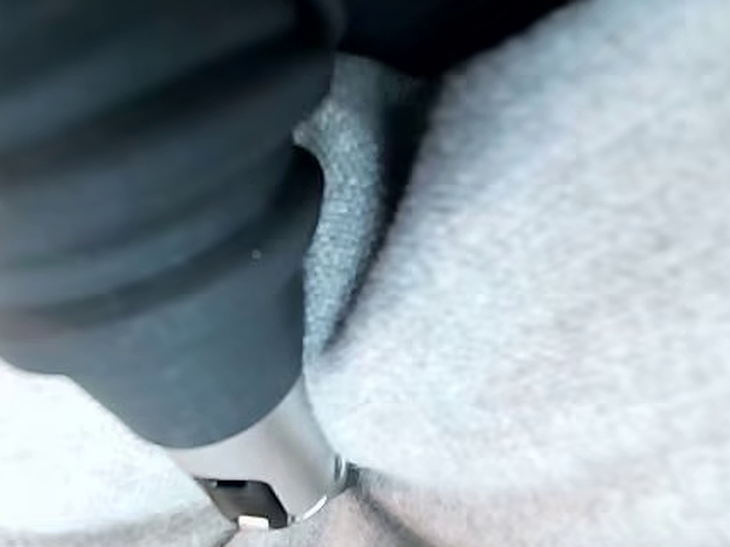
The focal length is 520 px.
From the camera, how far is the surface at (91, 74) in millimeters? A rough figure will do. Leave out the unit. 81
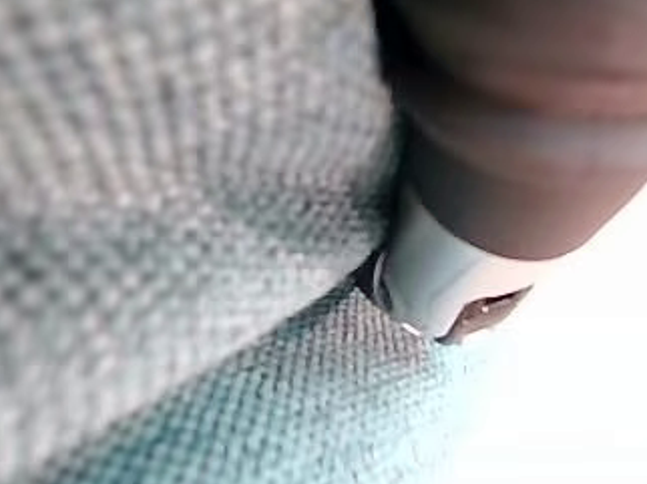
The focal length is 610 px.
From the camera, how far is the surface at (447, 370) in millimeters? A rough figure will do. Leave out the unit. 94
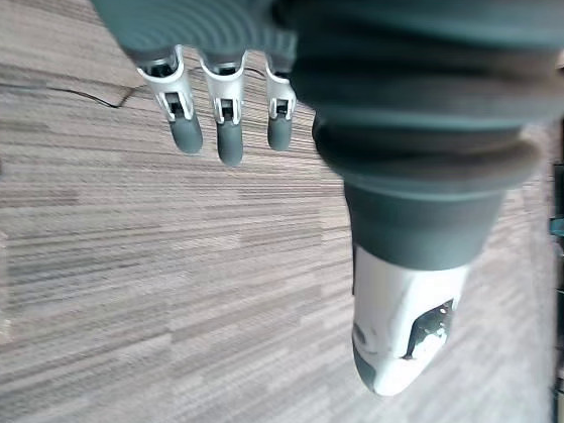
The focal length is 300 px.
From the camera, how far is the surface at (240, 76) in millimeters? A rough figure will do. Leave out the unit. 141
